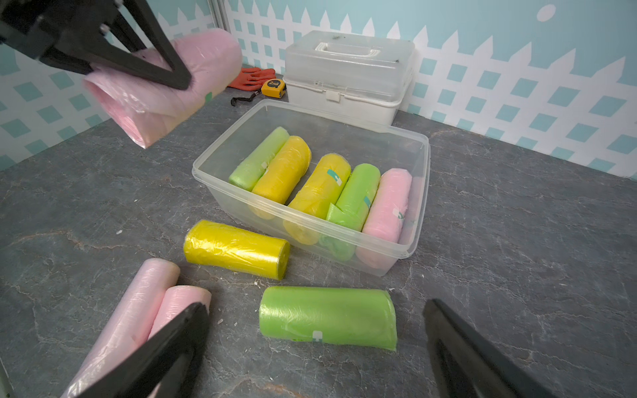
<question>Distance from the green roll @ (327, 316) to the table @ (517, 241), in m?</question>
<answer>0.306m or so.</answer>
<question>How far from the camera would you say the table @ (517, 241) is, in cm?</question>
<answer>It's 32.7cm away.</answer>
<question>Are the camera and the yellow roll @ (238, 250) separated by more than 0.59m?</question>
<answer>Nope.</answer>
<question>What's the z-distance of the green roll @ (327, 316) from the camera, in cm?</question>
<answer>It's 23.2cm away.</answer>
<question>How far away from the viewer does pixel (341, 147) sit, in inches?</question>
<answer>16.2in or so.</answer>
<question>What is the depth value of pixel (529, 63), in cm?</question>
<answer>Its depth is about 41.6cm.</answer>
